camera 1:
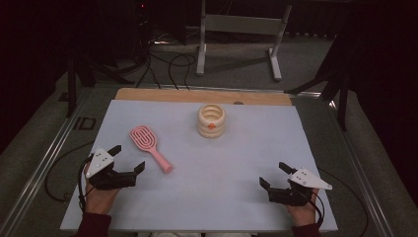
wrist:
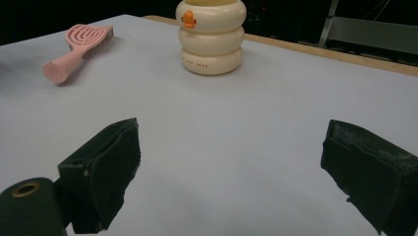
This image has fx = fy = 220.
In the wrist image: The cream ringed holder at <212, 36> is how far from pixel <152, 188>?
about 21.4 cm
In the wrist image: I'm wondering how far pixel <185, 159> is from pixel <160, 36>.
about 36.8 cm
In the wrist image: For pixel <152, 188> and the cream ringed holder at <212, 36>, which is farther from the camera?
the cream ringed holder at <212, 36>
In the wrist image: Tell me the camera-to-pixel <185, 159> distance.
about 20.8 cm
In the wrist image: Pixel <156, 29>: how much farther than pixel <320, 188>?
about 34.6 cm
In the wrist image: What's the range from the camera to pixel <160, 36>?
about 48.7 cm
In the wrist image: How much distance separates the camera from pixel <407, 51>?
about 134.4 cm
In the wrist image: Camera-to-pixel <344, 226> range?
about 15.6 cm
